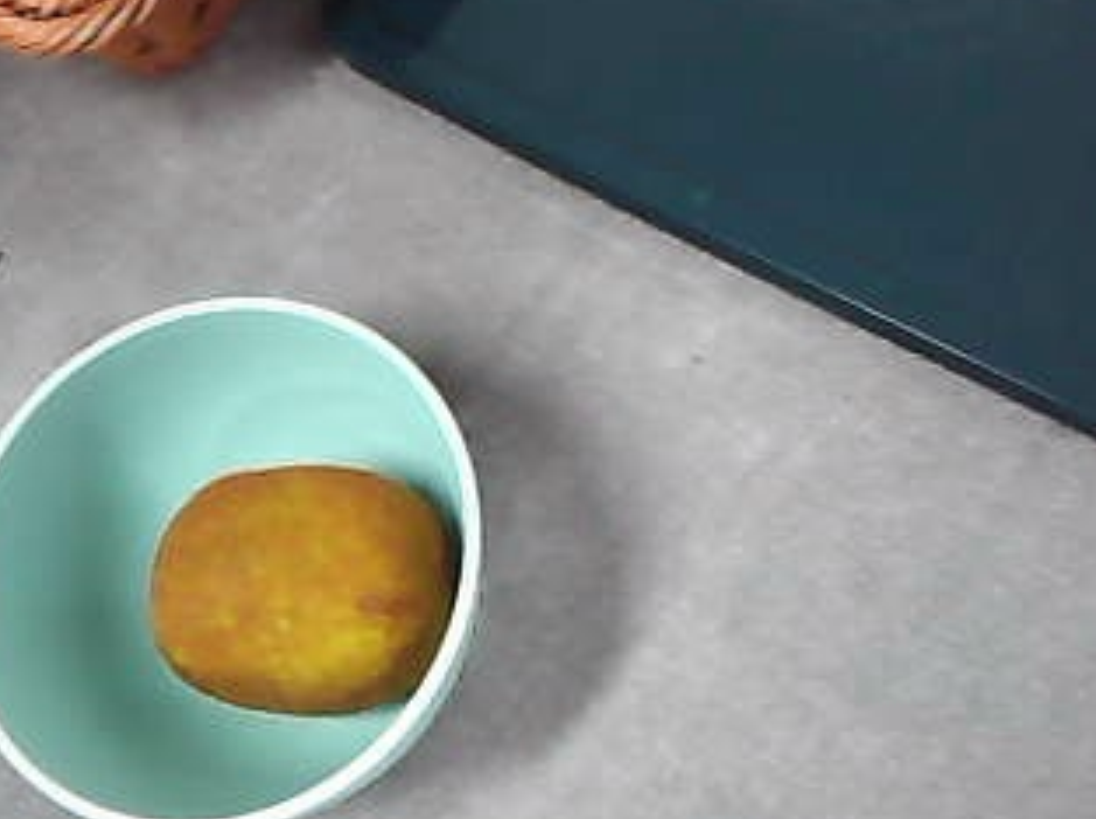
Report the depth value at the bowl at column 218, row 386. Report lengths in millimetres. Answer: Roughly 376 mm
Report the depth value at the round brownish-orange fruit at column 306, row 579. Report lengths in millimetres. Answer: Roughly 334 mm
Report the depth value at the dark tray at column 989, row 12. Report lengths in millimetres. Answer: Roughly 375 mm
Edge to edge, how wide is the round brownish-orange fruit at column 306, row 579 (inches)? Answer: Roughly 2.6 in
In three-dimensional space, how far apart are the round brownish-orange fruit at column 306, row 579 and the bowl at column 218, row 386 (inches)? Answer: Roughly 2.5 in
